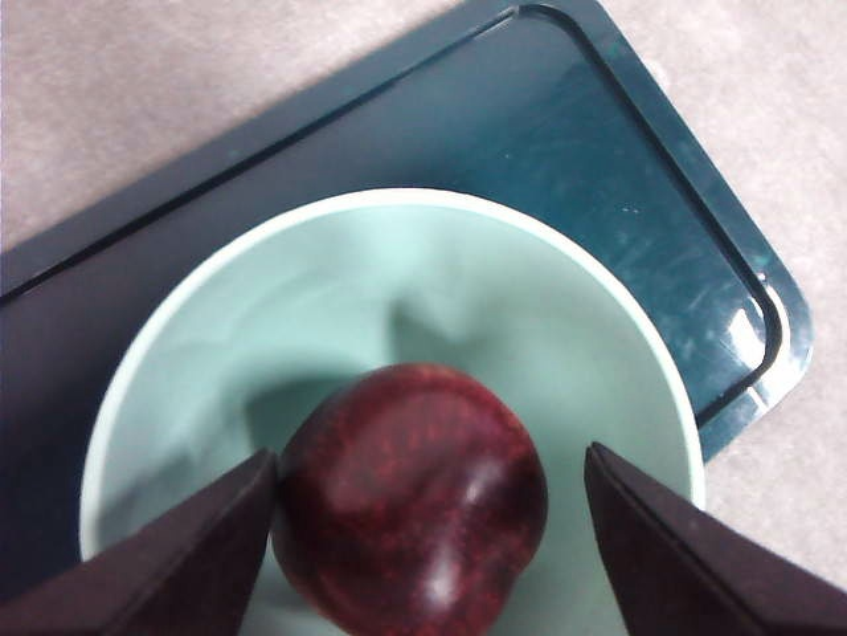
tool-frame up/down offset to the dark tray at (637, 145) = 2.1 in up.
the pale green bowl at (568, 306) distance (gripper tips) = 2.0 in.
side shift to align with the plum = 0.2 in left.
